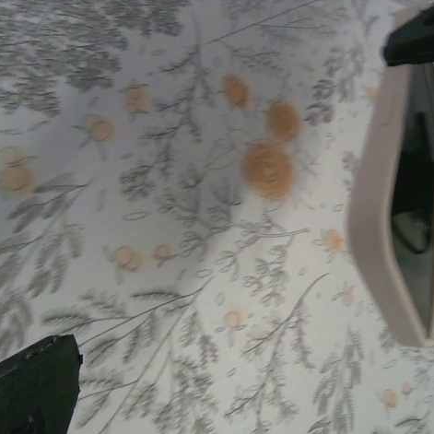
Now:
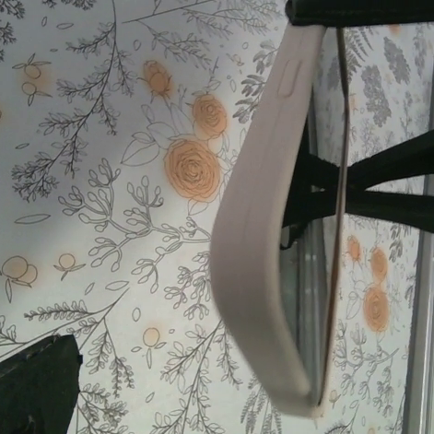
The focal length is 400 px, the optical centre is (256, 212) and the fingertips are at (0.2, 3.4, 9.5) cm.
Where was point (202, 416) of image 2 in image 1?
[277, 394]
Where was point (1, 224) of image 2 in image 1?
[112, 220]
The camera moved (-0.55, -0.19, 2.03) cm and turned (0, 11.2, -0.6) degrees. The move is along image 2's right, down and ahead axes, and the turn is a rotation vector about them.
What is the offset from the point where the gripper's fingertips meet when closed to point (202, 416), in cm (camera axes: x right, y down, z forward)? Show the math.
Same point in image 1: (277, 394)
Lens distortion: small, but there's too little parallax to triangulate reliably
Depth: about 20.7 cm
Right of the camera = (x - centre x) * depth / focal length = (202 - 256) * 20.7 / 400 = -2.8 cm
Down from the camera = (y - centre y) * depth / focal length = (416 - 212) * 20.7 / 400 = 10.6 cm
From the fingertips = (right, down, depth) - fingertips = (-2.8, 10.6, 20.7) - (0.2, 3.4, 9.5) = (-3.0, 7.2, 11.2) cm
Between the fingers? no
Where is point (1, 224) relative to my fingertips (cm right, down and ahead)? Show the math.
Same point in image 1: (112, 220)
Lens distortion: small, but there's too little parallax to triangulate reliably
Depth: about 16.2 cm
Right of the camera: about -10.5 cm
Down from the camera: about 0.5 cm
From the fingertips = (right, down, depth) - fingertips = (-10.5, 0.5, 16.2) - (0.2, 3.4, 9.5) = (-10.7, -2.9, 6.7) cm
Between the fingers? no
